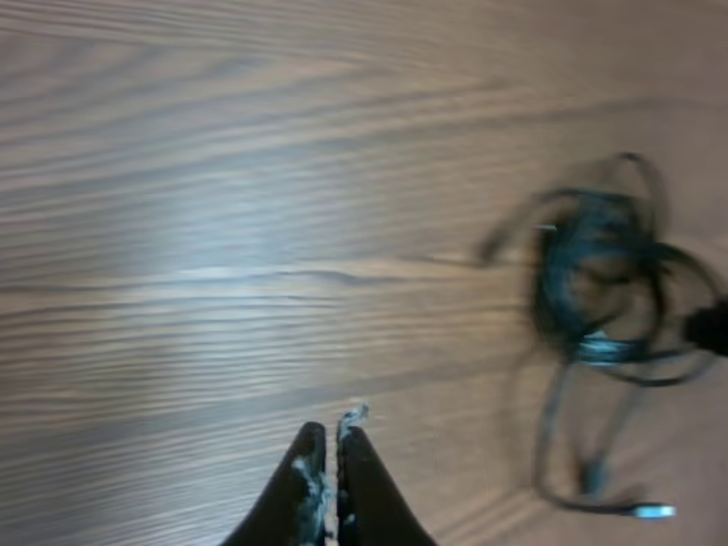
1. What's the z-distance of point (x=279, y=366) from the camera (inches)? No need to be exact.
Depth: 11 in.
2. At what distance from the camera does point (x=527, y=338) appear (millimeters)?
That's 353 mm.
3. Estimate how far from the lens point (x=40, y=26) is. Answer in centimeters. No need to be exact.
I'd say 23 cm.
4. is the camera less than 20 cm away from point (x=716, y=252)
no
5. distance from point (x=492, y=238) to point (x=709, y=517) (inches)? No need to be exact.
It's about 13 in.
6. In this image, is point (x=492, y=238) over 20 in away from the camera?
no
